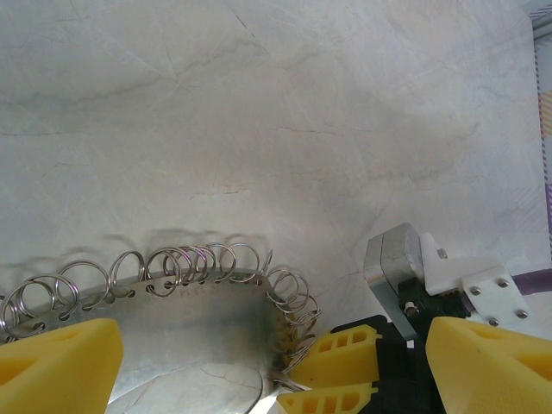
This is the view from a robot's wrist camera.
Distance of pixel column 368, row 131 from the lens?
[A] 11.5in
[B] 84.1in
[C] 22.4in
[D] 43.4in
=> [A]
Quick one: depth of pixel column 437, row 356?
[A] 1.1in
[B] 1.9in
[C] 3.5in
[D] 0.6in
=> [C]
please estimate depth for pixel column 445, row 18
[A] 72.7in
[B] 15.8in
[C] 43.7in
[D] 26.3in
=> [B]
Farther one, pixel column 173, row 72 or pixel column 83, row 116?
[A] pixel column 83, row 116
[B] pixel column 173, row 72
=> [B]
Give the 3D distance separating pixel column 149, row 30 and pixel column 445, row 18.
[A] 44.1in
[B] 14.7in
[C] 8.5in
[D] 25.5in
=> [B]
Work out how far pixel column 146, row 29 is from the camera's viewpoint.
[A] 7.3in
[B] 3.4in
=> [A]
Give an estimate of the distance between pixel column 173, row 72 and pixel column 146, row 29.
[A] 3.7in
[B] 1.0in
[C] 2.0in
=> [B]
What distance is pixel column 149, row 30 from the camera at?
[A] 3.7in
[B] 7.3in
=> [B]
